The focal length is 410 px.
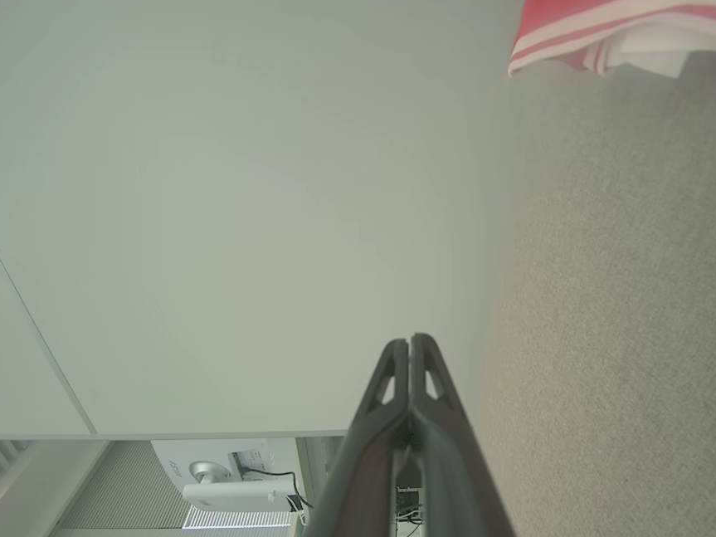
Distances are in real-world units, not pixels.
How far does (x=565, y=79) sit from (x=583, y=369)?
0.649 feet

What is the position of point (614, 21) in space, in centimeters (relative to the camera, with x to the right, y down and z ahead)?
(9.6, -9.3, 14.2)

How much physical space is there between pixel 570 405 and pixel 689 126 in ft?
0.593

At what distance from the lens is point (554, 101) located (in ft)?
0.935

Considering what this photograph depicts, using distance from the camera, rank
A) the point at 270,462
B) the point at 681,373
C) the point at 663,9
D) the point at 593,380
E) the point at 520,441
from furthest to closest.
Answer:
the point at 270,462
the point at 520,441
the point at 593,380
the point at 681,373
the point at 663,9

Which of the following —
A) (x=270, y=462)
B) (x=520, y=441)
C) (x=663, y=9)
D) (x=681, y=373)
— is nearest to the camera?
(x=663, y=9)

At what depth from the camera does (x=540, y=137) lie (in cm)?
31.1

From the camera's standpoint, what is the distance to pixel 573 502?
24.7 cm

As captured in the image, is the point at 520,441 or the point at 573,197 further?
the point at 520,441

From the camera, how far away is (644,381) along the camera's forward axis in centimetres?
18.0

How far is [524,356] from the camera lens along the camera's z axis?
1.088 ft

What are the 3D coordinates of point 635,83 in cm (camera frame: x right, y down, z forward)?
(13.8, -9.3, 18.7)

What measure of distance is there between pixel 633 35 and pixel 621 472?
0.680ft

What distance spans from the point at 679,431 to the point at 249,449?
3.787 ft

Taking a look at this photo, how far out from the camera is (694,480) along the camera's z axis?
0.489 feet

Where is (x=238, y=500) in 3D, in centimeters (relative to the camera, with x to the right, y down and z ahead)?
(-34.3, 67.4, 119.9)

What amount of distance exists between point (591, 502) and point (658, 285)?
14.4 centimetres

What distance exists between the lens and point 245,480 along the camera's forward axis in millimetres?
1194

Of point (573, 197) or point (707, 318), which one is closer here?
point (707, 318)

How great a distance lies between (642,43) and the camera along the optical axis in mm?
138

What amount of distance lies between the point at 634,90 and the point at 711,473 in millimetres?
178

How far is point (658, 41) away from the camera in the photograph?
13.2cm

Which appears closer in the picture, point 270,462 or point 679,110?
point 679,110
